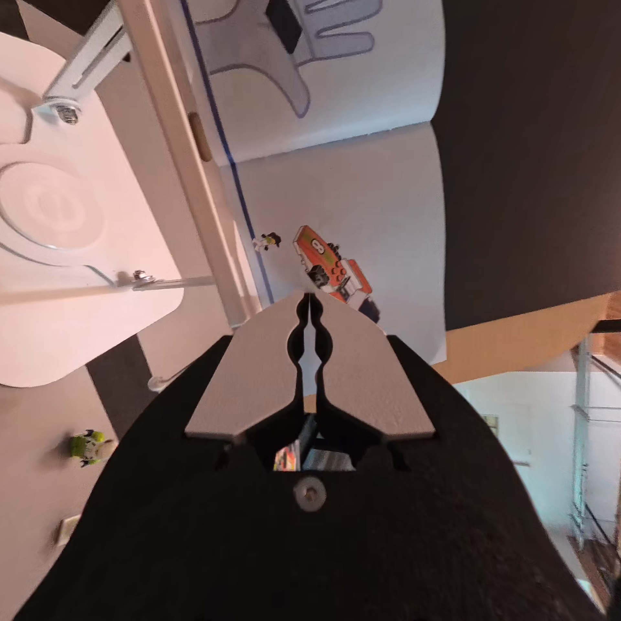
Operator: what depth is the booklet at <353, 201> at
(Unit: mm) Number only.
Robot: 125
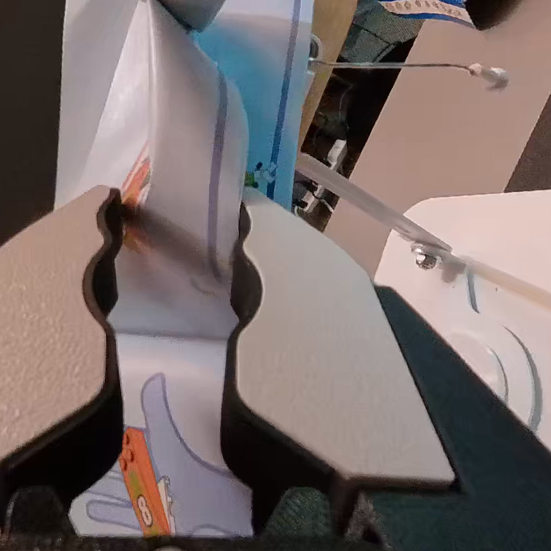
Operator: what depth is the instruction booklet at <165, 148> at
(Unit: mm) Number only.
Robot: 120
